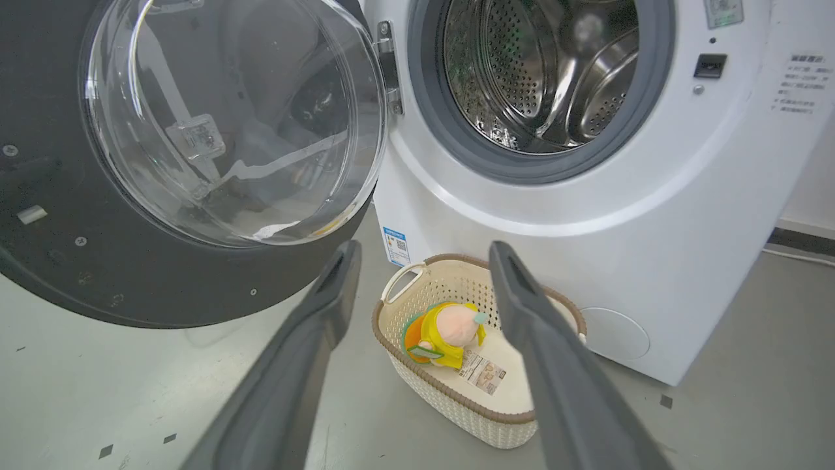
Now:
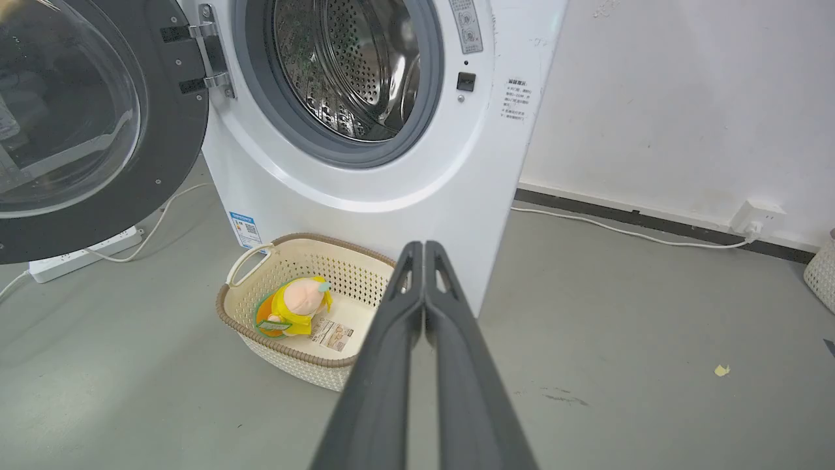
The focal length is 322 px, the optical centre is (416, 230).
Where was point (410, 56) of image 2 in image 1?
[584, 58]
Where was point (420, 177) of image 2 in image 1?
[617, 194]
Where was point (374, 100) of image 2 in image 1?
[533, 113]
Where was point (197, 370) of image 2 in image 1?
[345, 384]
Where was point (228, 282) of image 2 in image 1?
[383, 298]
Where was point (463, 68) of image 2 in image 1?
[707, 48]
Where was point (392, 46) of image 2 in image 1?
[562, 49]
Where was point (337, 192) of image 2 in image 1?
[500, 212]
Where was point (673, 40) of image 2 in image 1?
out of view
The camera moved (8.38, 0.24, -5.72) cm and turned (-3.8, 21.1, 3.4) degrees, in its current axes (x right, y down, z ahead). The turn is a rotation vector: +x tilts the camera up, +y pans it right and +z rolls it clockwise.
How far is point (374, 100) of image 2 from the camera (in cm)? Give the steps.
Match in image 1: (533, 113)
Lens distortion: small
Without the rotation = (533, 113) rotated by (3.8, -21.1, -3.4) degrees = (404, 92)
Shift in x = 404 - 374 = 30 px
Pixels from centre = 404 - 416 = -12 px
Depth = (focal length · move right - pixels from centre · move ahead) / shift = (322 · 8.38 - (-12) · (-5.72)) / 30 = (2698.36 - 68.64) / 30 = 2629.72 / 30 = 87.7 cm
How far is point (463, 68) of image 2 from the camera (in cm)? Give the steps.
Match in image 1: (707, 48)
Lens distortion: too large to triangulate
Depth ≈ 41.0 cm
